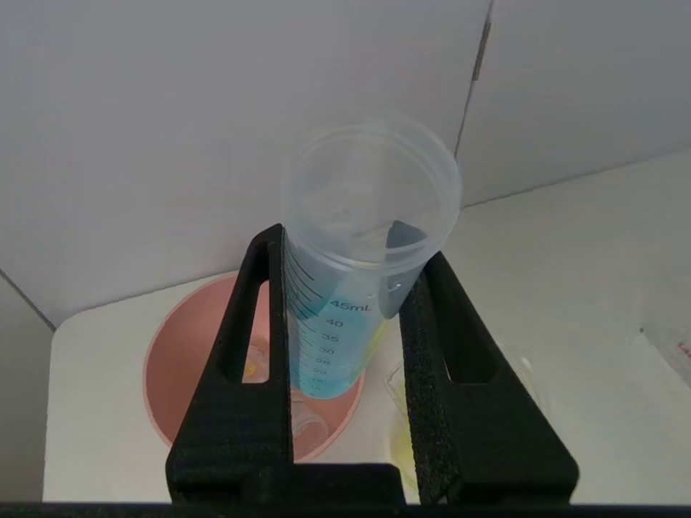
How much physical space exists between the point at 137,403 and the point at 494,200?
15.92 inches

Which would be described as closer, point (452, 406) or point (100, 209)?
point (452, 406)

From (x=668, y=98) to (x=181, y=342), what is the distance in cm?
50.9

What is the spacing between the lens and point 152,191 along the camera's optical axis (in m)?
0.346

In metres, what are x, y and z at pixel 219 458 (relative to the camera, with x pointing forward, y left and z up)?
(0.067, 0.019, -0.029)

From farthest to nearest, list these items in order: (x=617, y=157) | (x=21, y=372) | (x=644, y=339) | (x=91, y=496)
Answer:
(x=617, y=157) > (x=21, y=372) > (x=644, y=339) > (x=91, y=496)

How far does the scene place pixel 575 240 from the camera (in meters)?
0.477

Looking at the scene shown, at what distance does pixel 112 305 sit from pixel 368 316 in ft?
1.285

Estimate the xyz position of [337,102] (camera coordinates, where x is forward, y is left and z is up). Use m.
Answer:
(0.348, 0.007, 0.117)

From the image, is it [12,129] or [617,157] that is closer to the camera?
[12,129]

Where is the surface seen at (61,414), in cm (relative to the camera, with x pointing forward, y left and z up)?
(36.5, 23.7, -13.0)

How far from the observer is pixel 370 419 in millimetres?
370

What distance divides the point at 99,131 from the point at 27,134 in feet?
0.142

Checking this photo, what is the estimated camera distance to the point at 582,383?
15.35 inches

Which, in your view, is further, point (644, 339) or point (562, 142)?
point (562, 142)

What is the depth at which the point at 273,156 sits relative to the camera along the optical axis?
1.193 ft

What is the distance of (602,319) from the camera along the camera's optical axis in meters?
0.425

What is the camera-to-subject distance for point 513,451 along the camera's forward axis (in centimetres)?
7.0

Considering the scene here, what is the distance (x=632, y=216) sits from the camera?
0.496m

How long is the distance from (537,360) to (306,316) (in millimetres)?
339

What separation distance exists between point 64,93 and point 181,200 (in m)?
0.119

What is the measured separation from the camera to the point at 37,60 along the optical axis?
248 mm

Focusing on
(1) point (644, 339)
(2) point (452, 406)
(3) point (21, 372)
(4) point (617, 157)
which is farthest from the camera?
(4) point (617, 157)
